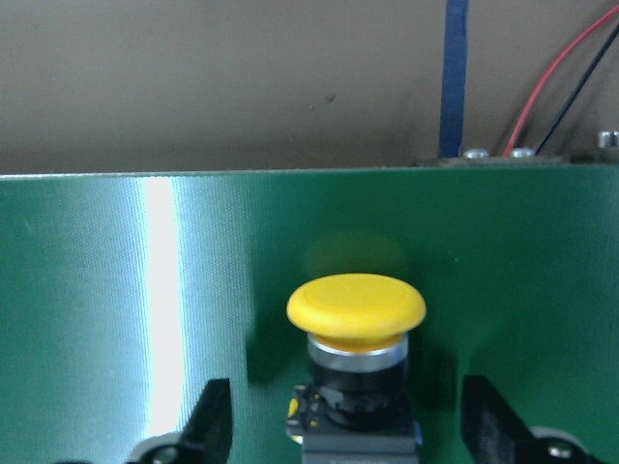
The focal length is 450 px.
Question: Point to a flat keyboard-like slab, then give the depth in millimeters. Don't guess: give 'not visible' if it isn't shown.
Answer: not visible

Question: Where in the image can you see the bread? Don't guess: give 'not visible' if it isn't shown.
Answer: not visible

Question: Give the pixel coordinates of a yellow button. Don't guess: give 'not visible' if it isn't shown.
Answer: (x=356, y=309)

